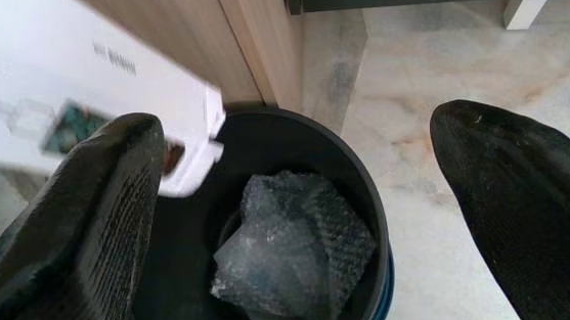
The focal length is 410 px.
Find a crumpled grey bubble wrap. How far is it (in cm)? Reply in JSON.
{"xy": [293, 249], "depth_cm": 57.7}
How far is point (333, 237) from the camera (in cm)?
53.5
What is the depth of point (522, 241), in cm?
7.1
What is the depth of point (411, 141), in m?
0.722
